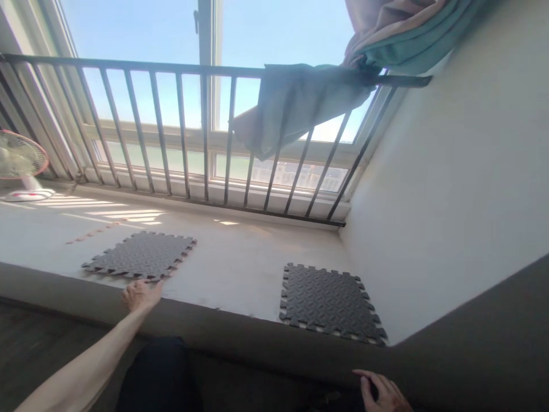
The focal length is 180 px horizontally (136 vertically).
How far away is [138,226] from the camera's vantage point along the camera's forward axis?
2.829 ft

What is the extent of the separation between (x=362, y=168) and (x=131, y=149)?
96.90 inches

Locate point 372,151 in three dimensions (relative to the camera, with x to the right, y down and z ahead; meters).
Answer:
(0.464, -0.346, 0.916)

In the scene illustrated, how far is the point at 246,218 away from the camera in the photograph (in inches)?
42.92

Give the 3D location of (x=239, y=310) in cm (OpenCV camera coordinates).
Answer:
(-10.9, 42.5, 52.9)

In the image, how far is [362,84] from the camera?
724 mm

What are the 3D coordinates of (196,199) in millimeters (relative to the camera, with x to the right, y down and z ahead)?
(-493, -50, 1070)

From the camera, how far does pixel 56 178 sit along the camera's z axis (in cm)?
110.3

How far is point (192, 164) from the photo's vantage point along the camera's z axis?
2715mm

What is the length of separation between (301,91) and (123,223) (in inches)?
46.64

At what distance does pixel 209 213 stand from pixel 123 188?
60.4 centimetres

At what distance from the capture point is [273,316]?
529 millimetres

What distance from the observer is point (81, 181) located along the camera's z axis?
3.545 ft

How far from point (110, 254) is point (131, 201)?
0.692 m

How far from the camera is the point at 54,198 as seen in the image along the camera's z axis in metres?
1.047

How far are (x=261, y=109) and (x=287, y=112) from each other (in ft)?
0.372

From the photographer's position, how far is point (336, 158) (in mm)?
1011
